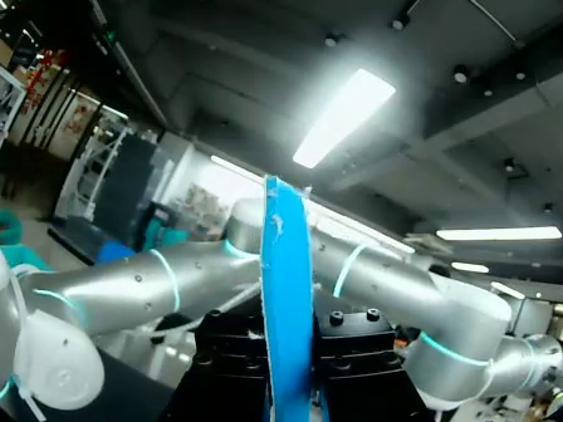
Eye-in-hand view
**Question:** From the camera's point of view, which is nearer: pixel (508, 74) or pixel (490, 171)?
**Answer:** pixel (508, 74)

**Question:** Pick the farther one: pixel (78, 250) or pixel (485, 275).
**Answer:** pixel (485, 275)

**Question:** Checking: how far is pixel (420, 16) from my camera right now?
**Answer:** 4.3 ft

**Question:** does the camera sit more than 3 ft from pixel (484, 74)
**Answer:** yes

**Question:** What distance is pixel (151, 23) from the camera at?
**Answer:** 8.0 ft

**Question:** Tell me the distance between pixel (485, 275) and pixel (508, 74).
**Answer:** 16.0 ft

